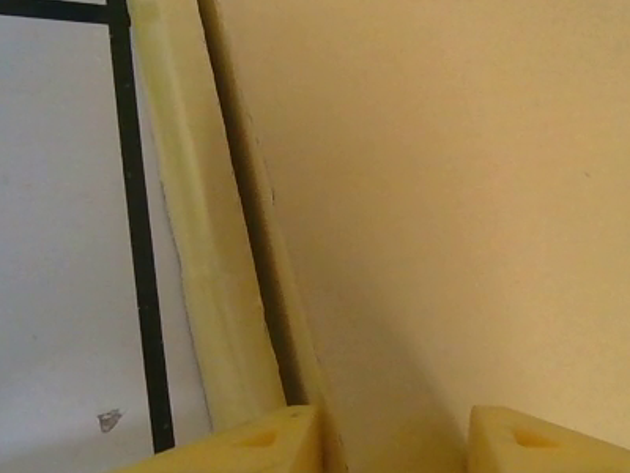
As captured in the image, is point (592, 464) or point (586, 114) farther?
point (586, 114)

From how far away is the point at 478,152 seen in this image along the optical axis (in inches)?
4.73

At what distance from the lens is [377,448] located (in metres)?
0.091

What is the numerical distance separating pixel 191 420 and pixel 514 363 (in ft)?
0.204

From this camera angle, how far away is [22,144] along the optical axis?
0.116 meters

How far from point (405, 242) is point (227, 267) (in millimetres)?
30

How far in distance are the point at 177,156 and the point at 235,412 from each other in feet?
0.147

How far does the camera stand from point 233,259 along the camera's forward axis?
10.3cm

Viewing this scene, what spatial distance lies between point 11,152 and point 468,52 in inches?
3.54

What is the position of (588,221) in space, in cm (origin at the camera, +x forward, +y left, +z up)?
(12.8, -5.9, 0.3)

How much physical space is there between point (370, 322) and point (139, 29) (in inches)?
2.81

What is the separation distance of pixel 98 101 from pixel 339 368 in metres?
0.070

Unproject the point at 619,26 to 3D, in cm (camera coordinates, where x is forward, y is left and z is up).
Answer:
(15.6, -8.2, 5.6)

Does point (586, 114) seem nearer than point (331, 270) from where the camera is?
No

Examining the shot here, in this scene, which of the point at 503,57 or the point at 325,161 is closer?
the point at 325,161

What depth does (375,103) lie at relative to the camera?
11.3 cm

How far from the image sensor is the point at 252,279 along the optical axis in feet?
0.337

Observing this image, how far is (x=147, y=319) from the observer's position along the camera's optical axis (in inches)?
4.84

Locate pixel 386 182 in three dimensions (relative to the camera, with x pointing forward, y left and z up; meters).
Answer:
(0.109, -0.013, 0.010)

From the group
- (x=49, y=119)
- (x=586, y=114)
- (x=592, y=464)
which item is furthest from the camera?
(x=586, y=114)

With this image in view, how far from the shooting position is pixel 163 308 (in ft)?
0.408

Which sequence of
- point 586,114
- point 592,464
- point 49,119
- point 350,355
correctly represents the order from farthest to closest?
point 586,114
point 49,119
point 350,355
point 592,464

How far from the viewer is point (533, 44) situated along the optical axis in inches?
5.44
